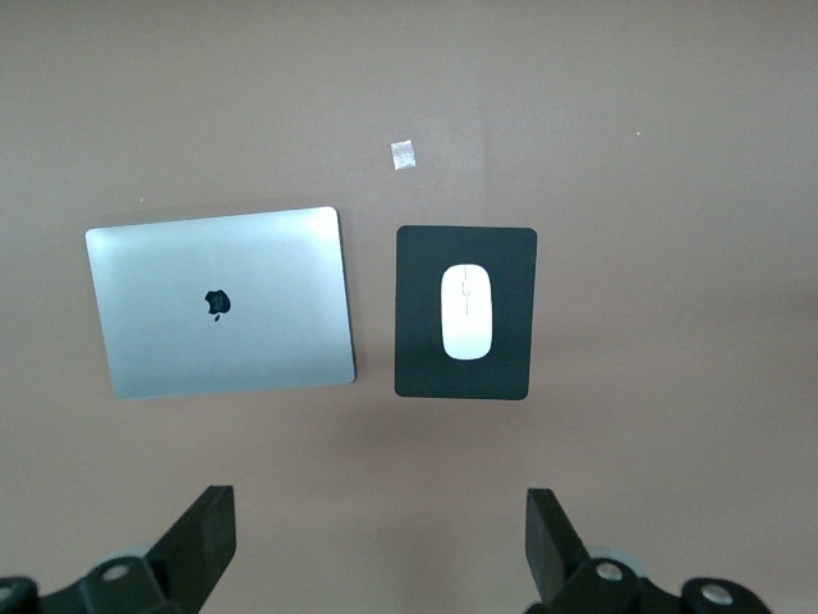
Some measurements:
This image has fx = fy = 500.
TCP lateral offset to the mouse @ (465,311) (centimeters; use signs: + is right) = 7.3
